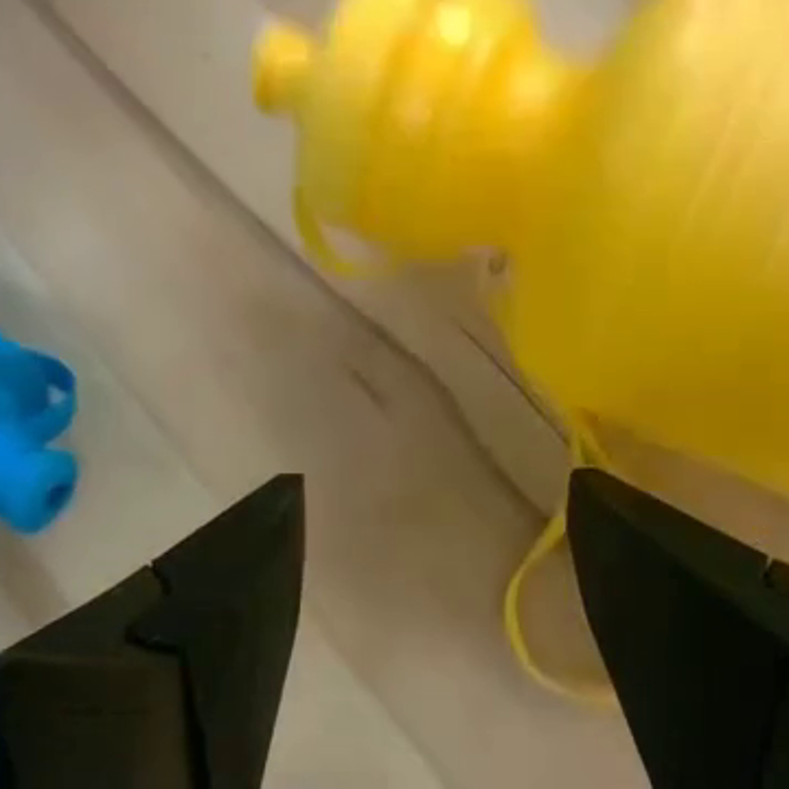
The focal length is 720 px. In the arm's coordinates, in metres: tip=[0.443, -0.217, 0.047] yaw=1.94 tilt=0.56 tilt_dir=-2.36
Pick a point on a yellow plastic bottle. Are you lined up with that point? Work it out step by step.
Yellow plastic bottle: pixel (783, 261)
Spot straight below the gripper: (487, 506)
Gap right in the image: about 0.044 m
Gap up in the image: about 0.031 m
Image right, in the arm's axes = (cos(yaw), sin(yaw)) = (cos(1.94), sin(1.94)) = (-0.361, 0.933)
Image up, in the arm's axes = (-sin(yaw), cos(yaw)) = (-0.933, -0.361)
Move = gap right * image right + gap up * image up = 0.044 * (-0.361, 0.933) + 0.031 * (-0.933, -0.361) = (-0.045, 0.030) m
New position = tip + move = (0.443, -0.217) + (-0.045, 0.030) = (0.398, -0.187) m
Length of the move = sqrt((-0.045)^2 + 0.030^2) = 0.054 m
Lined up (within 0.02 m)? 0.054 >= 0.02, so no
